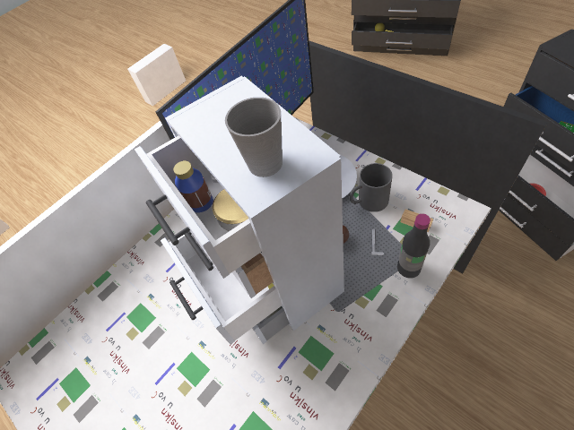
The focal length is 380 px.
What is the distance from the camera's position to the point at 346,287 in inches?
39.36

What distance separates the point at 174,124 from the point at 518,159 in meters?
0.978

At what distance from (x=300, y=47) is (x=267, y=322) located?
0.807 meters

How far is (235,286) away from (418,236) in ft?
1.406

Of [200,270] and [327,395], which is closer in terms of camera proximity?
[327,395]

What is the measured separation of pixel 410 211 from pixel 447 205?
120 millimetres

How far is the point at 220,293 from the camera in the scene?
0.886 metres

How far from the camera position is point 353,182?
1.165 m

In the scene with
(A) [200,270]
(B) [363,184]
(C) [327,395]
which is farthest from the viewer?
(B) [363,184]

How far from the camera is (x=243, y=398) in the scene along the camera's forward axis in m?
0.882

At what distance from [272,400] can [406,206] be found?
2.085ft

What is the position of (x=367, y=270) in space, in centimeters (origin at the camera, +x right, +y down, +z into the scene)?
(21.3, 14.6, 101.9)

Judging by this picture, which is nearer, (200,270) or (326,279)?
(326,279)

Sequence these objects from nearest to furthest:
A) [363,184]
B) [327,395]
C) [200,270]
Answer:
1. [327,395]
2. [200,270]
3. [363,184]

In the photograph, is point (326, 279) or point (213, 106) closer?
point (213, 106)

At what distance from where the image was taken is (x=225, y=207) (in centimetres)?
66.5

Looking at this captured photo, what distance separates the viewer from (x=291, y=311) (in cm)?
85.8

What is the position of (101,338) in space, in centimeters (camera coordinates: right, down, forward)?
(-48.7, 32.4, 101.0)

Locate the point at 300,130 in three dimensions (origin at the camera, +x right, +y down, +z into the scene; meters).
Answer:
(0.023, -0.138, 0.624)

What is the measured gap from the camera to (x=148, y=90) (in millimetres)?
2613

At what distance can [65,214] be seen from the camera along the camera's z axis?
0.972 m

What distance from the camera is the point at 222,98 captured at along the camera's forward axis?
0.698 meters

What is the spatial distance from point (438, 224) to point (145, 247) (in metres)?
0.852
